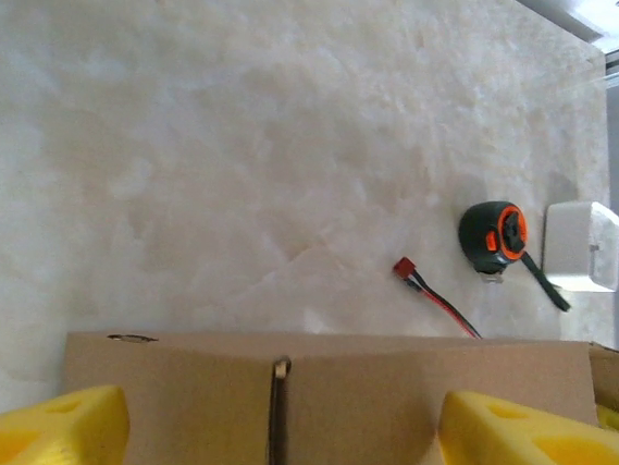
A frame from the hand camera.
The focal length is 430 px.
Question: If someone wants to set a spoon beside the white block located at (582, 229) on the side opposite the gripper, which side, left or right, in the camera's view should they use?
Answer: right

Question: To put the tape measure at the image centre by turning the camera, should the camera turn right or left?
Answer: right

